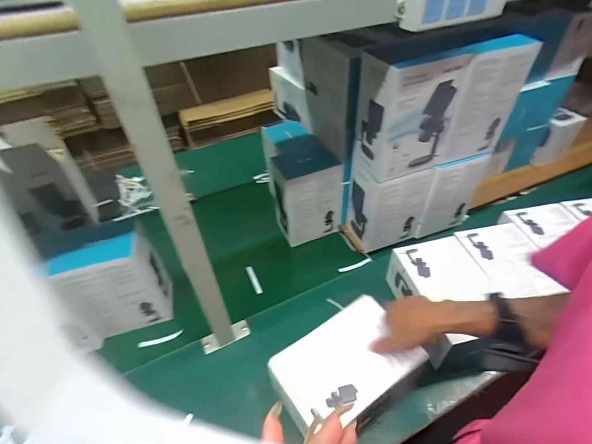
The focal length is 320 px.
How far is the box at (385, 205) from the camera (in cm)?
81.5
